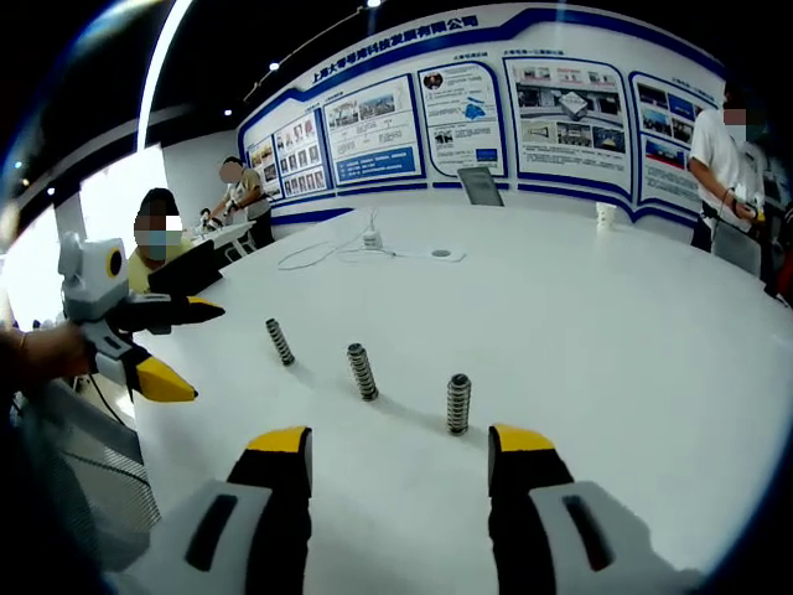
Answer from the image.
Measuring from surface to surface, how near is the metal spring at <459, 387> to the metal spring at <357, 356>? ~70mm
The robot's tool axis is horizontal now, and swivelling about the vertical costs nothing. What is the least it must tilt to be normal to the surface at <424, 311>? ~90°
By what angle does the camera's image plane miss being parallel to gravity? ~28°
